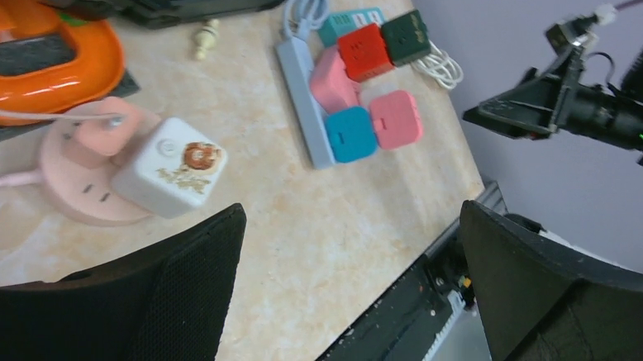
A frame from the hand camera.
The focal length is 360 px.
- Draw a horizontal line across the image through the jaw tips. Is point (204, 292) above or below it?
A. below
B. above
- A
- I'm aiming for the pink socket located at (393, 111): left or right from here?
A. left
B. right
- B
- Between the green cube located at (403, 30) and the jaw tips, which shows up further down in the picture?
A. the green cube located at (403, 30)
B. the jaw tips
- B
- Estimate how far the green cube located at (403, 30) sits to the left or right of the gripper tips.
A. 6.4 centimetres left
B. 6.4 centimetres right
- B
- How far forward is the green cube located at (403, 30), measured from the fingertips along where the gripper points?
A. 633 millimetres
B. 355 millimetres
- B
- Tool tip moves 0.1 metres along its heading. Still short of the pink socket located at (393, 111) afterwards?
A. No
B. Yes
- B
